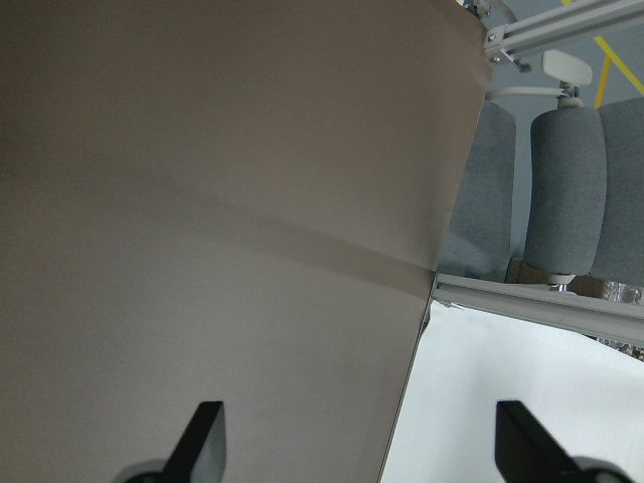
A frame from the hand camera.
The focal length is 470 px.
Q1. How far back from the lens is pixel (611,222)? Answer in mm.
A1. 1008

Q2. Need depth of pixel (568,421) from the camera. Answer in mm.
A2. 721

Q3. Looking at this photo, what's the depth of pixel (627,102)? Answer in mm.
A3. 1015

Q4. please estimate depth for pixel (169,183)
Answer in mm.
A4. 364

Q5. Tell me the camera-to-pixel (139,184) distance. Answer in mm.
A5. 352

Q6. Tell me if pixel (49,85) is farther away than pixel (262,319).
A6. no

